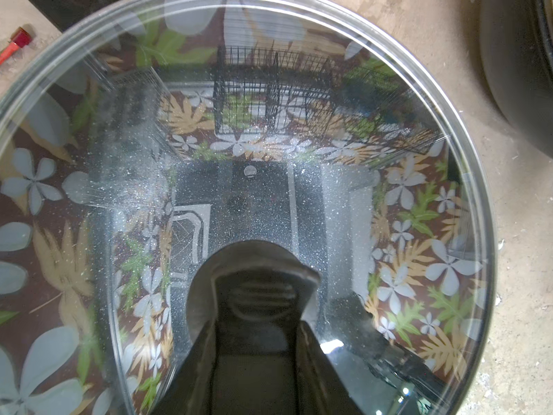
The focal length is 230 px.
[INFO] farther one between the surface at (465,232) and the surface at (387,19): surface at (387,19)
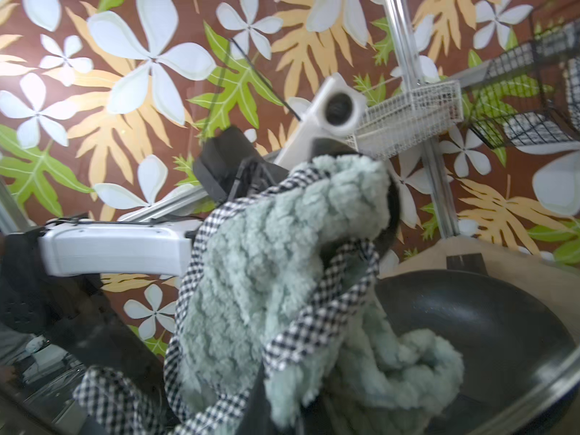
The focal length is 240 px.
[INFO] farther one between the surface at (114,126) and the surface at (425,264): surface at (425,264)
